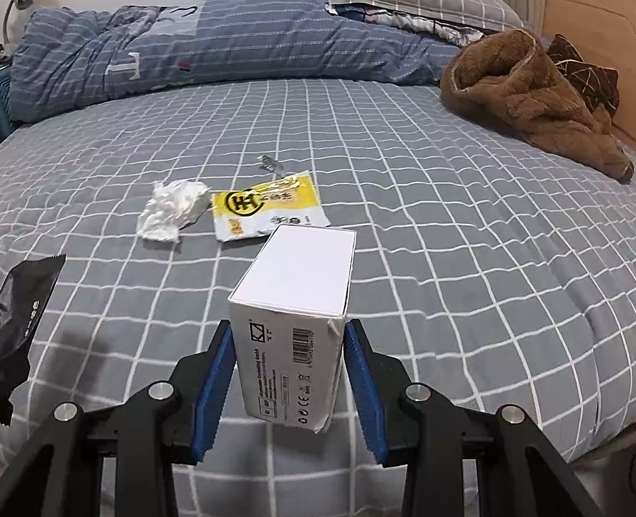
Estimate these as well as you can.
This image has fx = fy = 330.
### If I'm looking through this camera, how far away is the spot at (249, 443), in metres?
0.171 m.

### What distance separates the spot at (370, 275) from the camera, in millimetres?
274 mm.

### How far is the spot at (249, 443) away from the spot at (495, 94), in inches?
26.8 in.

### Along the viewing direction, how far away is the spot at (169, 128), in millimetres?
561 mm.

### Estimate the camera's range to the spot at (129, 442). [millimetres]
51 mm.

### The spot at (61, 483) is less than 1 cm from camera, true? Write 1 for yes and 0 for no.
0

